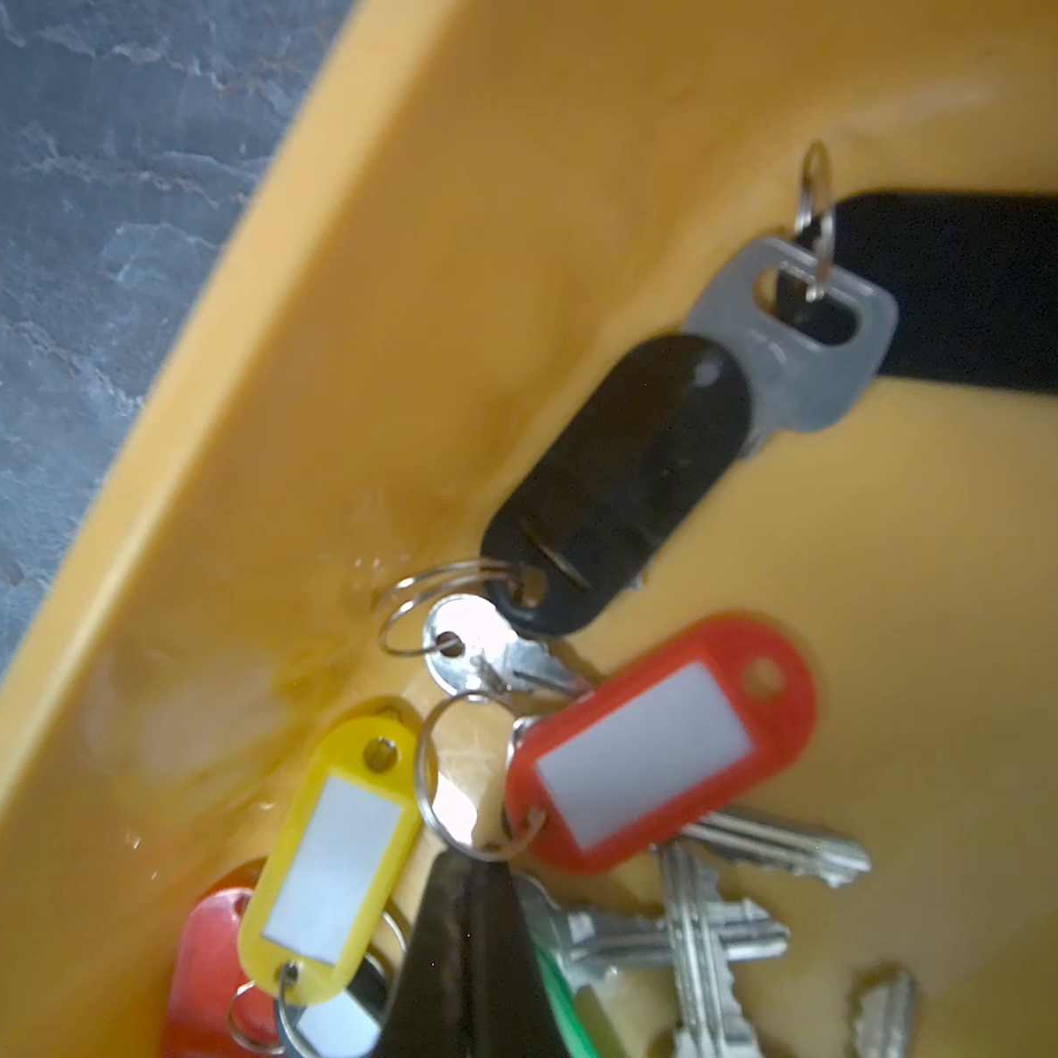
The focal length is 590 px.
Looking at the yellow tag, how wide is it?
Answer: 0.022 metres
I'm curious how long the yellow tag is.
Answer: 0.044 metres
Camera distance of the silver key seen at (710, 1016)?
Answer: 0.090 metres
